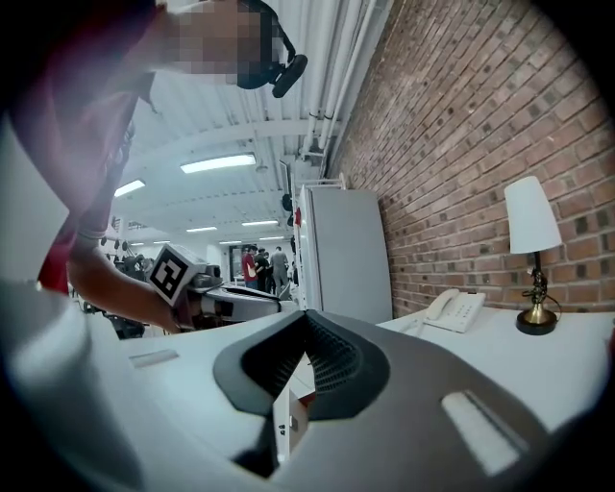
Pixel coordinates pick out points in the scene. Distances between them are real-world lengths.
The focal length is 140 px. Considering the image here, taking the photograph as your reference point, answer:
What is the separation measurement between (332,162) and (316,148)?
39.5 centimetres

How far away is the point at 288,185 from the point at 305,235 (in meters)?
2.24

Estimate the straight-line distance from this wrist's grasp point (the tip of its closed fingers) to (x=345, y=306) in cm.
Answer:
84.7

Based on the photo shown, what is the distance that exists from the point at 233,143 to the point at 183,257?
260.0 centimetres

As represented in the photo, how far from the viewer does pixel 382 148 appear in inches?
36.13

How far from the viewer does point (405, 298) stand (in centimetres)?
83.5

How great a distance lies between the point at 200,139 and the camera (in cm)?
157.1

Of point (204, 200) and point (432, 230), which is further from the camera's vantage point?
point (204, 200)

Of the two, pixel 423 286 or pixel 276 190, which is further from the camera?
pixel 276 190

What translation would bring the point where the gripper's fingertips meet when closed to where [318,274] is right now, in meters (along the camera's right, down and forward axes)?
(0.066, 0.142, 0.749)

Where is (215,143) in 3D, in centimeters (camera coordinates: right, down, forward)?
(-135.3, -143.3, 166.3)

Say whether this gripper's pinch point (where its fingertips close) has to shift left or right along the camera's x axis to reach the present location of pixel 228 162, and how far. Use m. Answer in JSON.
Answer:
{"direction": "left", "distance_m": 1.184}

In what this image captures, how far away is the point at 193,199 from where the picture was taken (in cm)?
329.8

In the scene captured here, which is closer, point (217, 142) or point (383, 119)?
point (383, 119)

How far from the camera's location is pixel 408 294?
809mm

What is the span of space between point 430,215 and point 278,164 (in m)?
2.73

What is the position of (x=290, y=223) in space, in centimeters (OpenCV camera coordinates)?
(-28.6, -29.5, 228.4)

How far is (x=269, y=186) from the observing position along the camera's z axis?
131.93 inches

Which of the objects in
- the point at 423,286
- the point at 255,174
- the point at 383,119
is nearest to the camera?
the point at 423,286

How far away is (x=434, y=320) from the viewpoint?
1.186ft

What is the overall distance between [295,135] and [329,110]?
940 millimetres

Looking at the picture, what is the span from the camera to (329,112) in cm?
122.1

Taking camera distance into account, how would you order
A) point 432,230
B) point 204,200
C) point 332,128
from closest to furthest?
point 432,230 → point 332,128 → point 204,200

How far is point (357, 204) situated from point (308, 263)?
1.757 feet

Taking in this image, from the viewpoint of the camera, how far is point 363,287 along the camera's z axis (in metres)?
0.88

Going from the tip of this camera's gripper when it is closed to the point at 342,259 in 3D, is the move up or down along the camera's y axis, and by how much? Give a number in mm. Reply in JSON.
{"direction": "down", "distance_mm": 60}

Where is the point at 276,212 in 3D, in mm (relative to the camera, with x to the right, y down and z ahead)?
(-995, -894, 4352)
